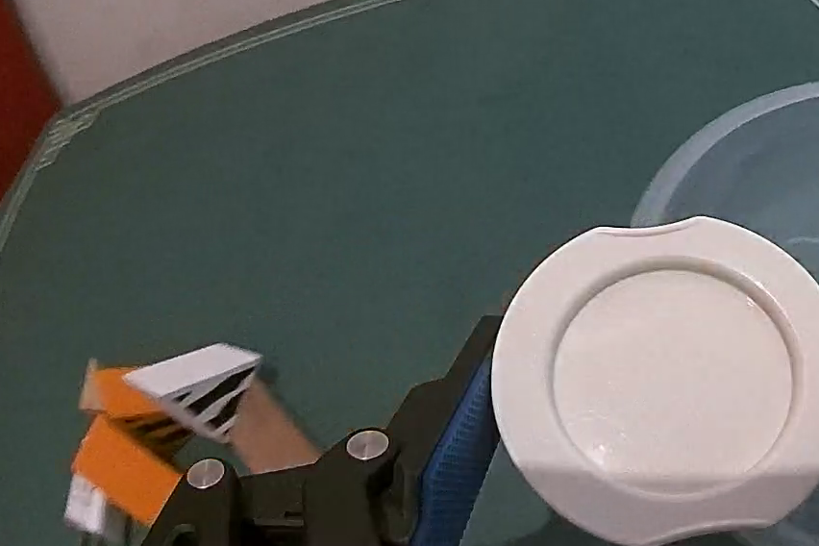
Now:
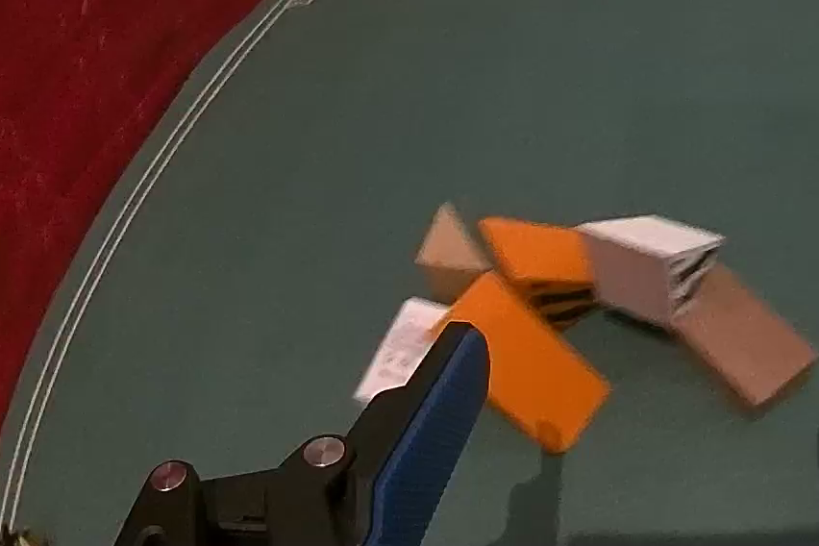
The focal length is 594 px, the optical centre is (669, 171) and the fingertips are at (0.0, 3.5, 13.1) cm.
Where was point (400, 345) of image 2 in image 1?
[75, 480]
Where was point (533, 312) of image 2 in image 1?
[139, 442]
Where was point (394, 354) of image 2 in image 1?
[73, 492]
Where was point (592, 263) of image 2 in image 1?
[149, 401]
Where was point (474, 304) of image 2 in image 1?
[89, 445]
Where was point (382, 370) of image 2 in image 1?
[67, 503]
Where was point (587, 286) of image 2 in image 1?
[165, 415]
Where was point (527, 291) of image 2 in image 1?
[127, 426]
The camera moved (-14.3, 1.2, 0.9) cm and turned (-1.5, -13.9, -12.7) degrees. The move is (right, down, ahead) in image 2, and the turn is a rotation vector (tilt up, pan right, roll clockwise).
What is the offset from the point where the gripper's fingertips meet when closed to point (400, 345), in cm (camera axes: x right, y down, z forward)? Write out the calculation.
Same point in image 1: (75, 480)
Lens distortion: too large to triangulate
Depth ≈ 17.8 cm
Right of the camera ≈ -9.0 cm
Down from the camera ≈ 5.8 cm
From the fingertips = (right, down, depth) − fingertips = (-9.0, 5.8, 17.8) − (0.0, 3.5, 13.1) = (-9.0, 2.3, 4.7) cm
Is that point where the fingertips would close? no
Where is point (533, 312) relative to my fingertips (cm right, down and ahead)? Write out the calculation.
Same point in image 1: (139, 442)
Lens distortion: too large to triangulate
Depth ≈ 18.5 cm
Right of the camera ≈ -4.4 cm
Down from the camera ≈ 4.6 cm
From the fingertips = (right, down, depth) − fingertips = (-4.4, 4.6, 18.5) − (0.0, 3.5, 13.1) = (-4.4, 1.1, 5.4) cm
Is that point where the fingertips would close? no
